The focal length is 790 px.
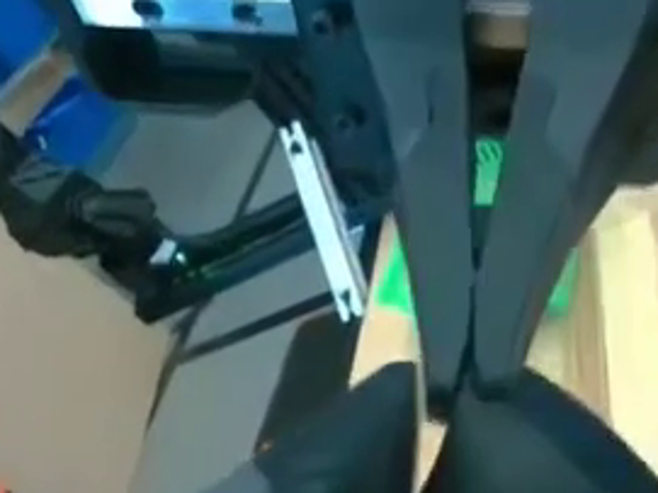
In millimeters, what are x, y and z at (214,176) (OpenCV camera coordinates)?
(-455, -293, 3479)

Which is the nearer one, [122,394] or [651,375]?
[651,375]

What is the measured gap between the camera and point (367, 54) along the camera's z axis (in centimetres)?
13.1

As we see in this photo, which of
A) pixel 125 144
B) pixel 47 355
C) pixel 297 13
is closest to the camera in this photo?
pixel 297 13

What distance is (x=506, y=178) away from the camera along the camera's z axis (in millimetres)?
117

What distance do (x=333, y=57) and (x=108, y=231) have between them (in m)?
0.627

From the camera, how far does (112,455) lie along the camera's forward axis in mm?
2409

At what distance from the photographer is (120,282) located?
0.790m

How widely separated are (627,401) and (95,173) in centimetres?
388.2

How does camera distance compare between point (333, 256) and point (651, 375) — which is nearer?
point (651, 375)

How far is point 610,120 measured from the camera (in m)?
0.123

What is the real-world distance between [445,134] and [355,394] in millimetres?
48

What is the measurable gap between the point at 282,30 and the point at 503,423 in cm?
9.6

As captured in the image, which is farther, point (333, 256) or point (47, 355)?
point (47, 355)

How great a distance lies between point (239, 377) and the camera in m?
2.422

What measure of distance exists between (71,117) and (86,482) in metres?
2.274

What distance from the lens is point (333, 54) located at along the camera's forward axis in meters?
0.148

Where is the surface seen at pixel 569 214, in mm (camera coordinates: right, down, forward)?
(36, -5, 115)

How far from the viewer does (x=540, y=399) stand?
106 mm

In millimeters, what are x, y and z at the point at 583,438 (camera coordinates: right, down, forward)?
(34, 26, 100)

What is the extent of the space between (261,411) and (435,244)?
2.153 m

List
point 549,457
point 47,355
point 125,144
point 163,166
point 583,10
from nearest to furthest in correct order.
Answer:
point 549,457 < point 583,10 < point 47,355 < point 163,166 < point 125,144

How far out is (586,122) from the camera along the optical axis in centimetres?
11.8
